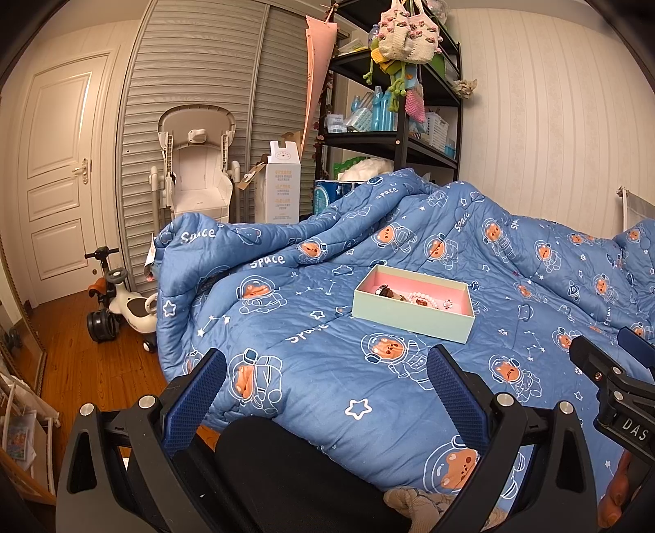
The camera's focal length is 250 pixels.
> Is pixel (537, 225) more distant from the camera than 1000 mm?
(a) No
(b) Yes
a
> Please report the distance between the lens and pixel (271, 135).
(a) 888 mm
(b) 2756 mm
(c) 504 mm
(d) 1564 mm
d
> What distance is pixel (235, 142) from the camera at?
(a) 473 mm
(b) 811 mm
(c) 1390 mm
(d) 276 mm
c
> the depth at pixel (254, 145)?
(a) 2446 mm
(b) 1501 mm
b
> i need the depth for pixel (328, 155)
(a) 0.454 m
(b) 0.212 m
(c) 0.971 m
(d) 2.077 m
d
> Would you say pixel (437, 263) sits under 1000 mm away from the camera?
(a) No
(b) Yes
b
